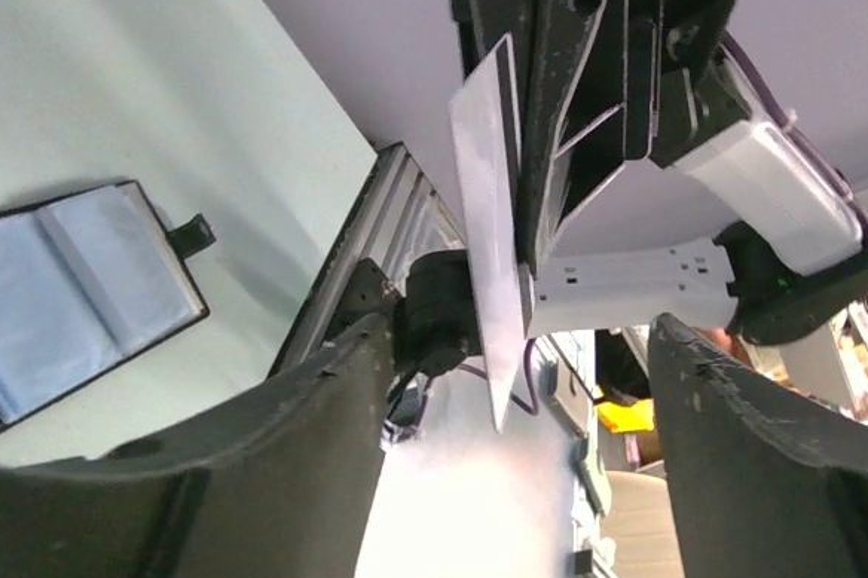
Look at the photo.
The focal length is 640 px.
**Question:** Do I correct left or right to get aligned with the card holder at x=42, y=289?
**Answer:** left

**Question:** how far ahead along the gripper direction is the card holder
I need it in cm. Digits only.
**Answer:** 12.1

